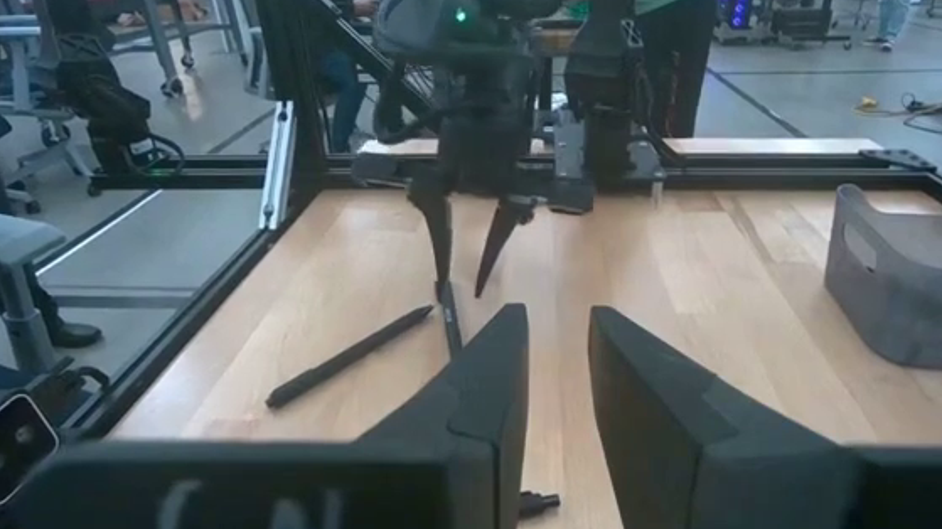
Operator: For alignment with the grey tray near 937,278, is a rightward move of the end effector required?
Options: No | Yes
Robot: Yes
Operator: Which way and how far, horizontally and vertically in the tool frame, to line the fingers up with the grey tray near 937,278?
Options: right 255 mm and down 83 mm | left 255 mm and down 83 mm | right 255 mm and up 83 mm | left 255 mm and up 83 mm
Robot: right 255 mm and down 83 mm
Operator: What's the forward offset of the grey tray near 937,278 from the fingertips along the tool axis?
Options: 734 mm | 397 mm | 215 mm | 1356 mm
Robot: 215 mm
